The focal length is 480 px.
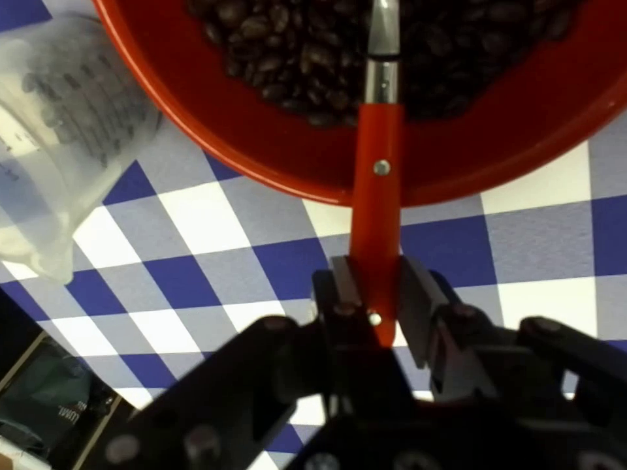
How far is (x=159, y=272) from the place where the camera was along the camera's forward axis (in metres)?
0.303

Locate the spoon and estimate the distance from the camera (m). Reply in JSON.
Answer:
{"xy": [379, 166], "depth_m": 0.153}

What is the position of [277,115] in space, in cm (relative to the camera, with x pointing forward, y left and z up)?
(18.5, 1.4, 4.6)

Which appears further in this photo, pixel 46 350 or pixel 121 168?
pixel 46 350

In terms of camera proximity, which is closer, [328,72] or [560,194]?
[328,72]

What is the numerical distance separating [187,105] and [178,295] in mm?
177

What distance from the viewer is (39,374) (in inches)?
58.99

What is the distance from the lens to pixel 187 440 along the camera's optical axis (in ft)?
0.279

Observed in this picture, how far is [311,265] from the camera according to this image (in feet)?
0.879

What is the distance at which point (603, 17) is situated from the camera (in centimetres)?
14.5

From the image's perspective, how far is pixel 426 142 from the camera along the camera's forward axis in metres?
0.172

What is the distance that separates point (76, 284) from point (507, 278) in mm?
281

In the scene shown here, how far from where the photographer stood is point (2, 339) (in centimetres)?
156.3

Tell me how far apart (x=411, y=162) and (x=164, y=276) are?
0.639 ft

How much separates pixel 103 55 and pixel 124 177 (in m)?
0.084

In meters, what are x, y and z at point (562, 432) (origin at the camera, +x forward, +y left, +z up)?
(0.081, -0.041, -0.032)

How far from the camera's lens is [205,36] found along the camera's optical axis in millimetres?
183

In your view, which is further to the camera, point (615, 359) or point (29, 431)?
point (29, 431)
